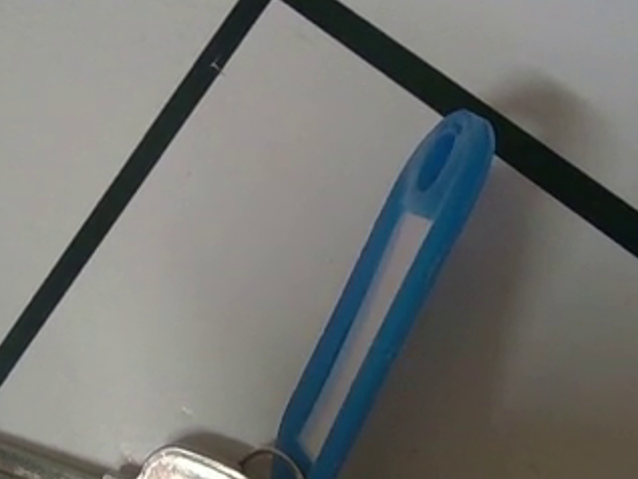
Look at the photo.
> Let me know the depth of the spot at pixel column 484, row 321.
about 0.091 meters
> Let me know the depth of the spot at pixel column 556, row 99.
about 0.090 meters
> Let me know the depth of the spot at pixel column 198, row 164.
about 0.104 meters
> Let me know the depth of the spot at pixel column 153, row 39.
about 0.107 meters
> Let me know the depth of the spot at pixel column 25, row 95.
about 0.113 meters
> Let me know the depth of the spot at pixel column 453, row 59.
about 0.094 meters
